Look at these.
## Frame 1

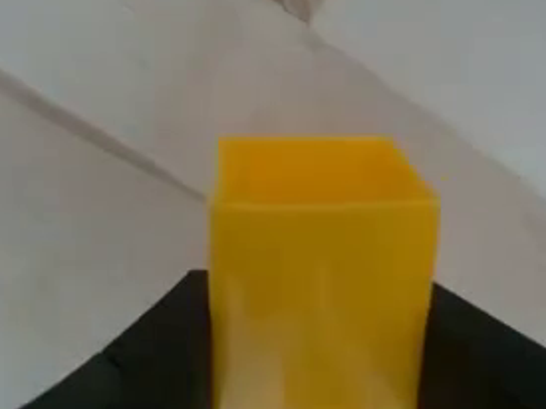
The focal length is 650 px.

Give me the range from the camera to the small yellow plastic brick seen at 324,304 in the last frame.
approx. 90 mm
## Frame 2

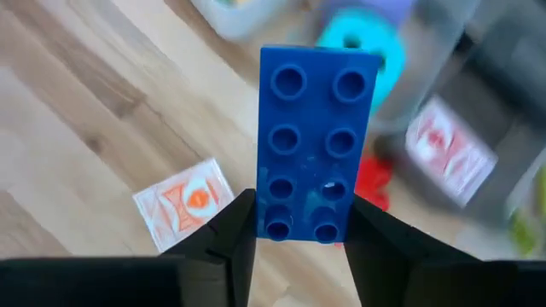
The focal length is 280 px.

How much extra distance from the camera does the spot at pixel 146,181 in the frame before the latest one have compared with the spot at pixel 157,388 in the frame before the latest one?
approx. 76 mm
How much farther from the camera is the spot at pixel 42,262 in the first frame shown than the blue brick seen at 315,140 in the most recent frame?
59 mm
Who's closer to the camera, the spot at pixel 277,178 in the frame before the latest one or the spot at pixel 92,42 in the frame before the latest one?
the spot at pixel 277,178 in the frame before the latest one
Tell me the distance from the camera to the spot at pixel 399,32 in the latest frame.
approx. 350 mm
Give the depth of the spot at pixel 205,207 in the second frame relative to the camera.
approx. 289 mm
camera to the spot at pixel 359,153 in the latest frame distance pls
approx. 89 mm
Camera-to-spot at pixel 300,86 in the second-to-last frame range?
approx. 141 mm
